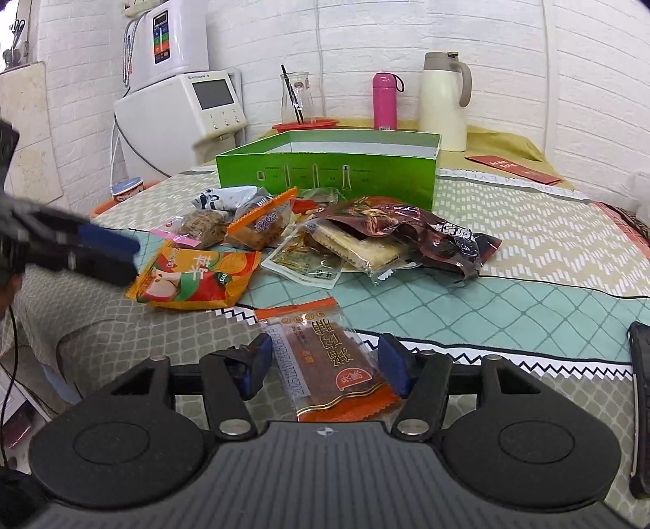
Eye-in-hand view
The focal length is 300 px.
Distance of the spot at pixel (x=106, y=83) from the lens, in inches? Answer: 30.4
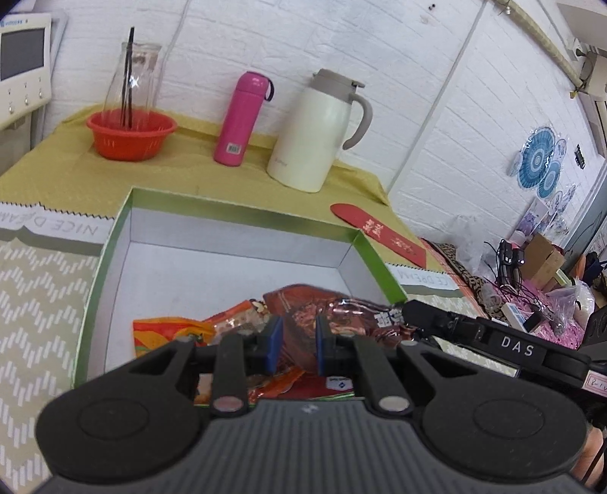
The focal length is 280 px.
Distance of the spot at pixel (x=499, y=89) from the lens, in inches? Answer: 25.5
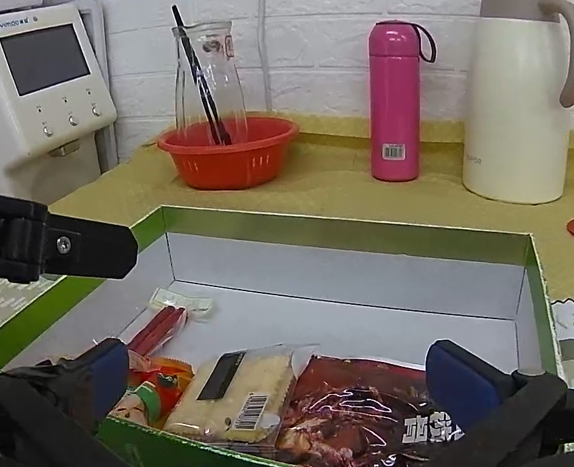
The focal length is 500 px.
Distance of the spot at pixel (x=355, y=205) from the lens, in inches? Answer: 22.1
